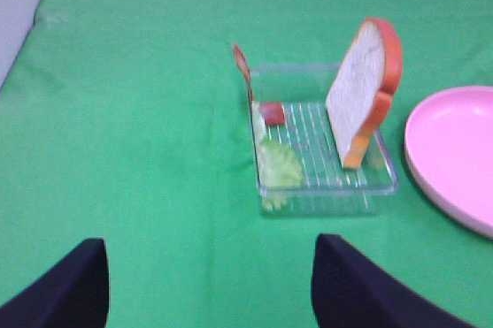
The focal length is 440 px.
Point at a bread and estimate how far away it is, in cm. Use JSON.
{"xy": [365, 83], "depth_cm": 44.4}
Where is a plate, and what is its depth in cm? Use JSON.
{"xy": [449, 132], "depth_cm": 51.3}
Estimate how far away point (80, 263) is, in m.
0.099
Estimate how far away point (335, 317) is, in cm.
10.3
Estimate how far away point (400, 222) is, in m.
0.442
